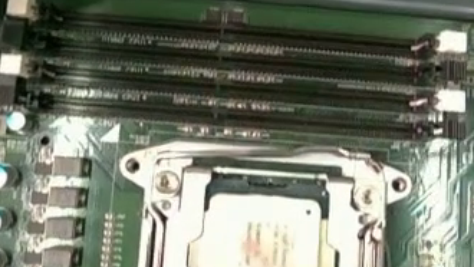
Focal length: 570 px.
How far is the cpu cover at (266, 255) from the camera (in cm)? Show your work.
Actual size ≈ 8.3 cm
Opposite edges: (138, 251), (383, 259)
Size in the image = √((383 − 138)² + (259 − 251)²) = 245 px
Depth = focal length × actual size / size in the image = 570 × 8.3 / 245 = 19.3 cm
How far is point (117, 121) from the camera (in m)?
0.20
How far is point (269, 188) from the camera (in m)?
0.20
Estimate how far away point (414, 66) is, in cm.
20.7
